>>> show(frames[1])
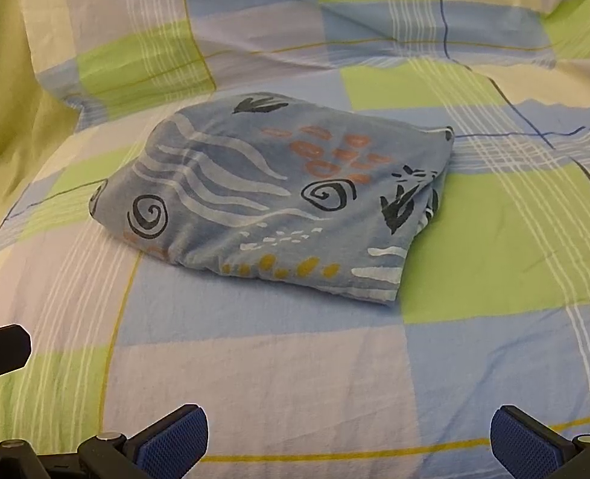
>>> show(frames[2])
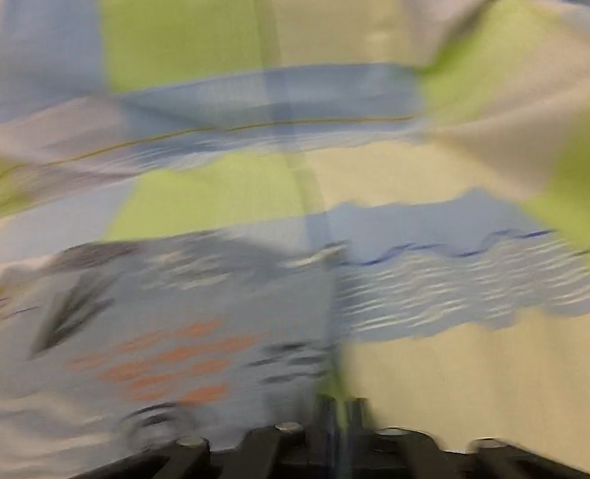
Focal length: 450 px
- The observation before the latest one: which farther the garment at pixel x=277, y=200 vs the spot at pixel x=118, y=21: spot at pixel x=118, y=21
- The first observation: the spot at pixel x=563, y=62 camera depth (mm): 496
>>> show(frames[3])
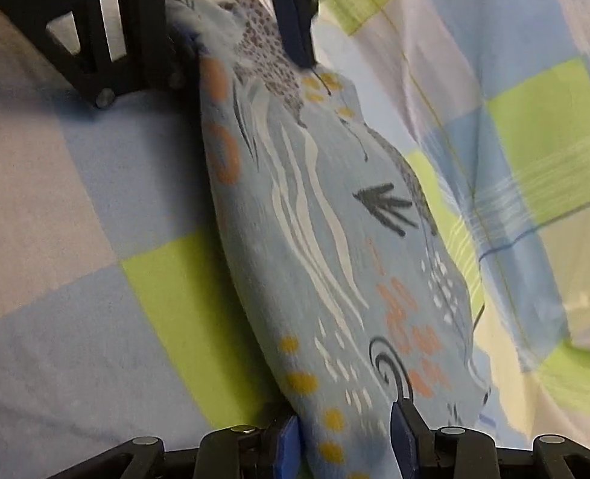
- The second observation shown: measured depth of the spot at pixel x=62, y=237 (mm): 364
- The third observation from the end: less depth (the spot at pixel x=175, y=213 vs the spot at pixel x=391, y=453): spot at pixel x=391, y=453
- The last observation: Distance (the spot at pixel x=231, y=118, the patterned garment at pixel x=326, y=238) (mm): 68
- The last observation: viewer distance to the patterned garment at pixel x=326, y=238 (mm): 194
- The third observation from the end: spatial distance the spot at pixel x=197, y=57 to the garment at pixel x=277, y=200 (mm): 354
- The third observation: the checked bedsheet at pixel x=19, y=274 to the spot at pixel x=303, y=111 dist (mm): 163
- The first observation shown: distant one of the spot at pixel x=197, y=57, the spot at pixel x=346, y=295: spot at pixel x=197, y=57
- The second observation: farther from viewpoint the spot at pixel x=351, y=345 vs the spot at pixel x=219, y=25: spot at pixel x=219, y=25
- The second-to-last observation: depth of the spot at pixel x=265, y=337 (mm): 198
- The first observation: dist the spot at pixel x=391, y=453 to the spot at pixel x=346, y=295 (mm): 86
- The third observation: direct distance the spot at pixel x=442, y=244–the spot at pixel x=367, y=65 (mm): 276
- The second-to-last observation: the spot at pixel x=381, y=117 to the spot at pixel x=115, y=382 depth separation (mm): 300
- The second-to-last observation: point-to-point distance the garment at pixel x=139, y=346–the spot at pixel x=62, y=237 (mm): 217
